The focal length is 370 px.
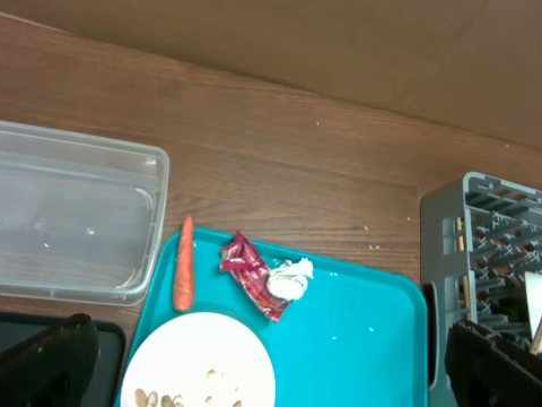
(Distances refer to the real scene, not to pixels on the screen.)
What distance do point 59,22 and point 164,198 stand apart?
404 mm

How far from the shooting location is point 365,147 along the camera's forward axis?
0.677 meters

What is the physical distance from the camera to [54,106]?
0.564 m

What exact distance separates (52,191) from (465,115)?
734mm

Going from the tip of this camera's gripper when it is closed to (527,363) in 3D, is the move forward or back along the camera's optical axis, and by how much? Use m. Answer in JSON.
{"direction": "back", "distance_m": 0.027}

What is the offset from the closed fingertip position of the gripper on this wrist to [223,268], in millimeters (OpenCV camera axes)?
(-65, 55, 407)

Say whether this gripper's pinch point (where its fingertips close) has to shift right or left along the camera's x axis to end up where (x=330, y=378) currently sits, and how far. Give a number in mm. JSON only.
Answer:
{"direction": "right", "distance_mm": 83}

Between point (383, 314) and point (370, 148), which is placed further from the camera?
point (370, 148)

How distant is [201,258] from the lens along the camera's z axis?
0.529 metres

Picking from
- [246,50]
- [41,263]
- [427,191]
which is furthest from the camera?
[427,191]

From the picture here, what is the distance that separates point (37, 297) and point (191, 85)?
40.1 centimetres

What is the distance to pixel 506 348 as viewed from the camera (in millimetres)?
74

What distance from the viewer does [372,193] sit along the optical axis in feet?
2.111

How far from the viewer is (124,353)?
46.0 centimetres

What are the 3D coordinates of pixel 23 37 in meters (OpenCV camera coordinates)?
(-0.404, -0.270, 0.595)

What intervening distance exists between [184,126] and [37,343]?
0.562 metres

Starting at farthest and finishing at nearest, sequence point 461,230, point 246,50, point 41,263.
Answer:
point 246,50 > point 461,230 > point 41,263

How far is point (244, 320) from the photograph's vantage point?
51.0 cm

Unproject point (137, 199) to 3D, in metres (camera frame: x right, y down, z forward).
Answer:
(-0.196, -0.006, 0.537)

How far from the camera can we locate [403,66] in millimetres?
616

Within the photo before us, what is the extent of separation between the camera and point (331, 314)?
543 mm

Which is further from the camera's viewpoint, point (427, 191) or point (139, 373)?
point (427, 191)

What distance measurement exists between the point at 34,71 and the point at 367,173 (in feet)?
1.883

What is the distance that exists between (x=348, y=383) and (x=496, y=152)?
0.562 m

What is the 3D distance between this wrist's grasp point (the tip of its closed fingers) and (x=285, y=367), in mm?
448

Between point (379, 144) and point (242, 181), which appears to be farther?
point (379, 144)

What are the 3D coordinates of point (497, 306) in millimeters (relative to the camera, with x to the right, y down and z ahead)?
(355, 162, 567)
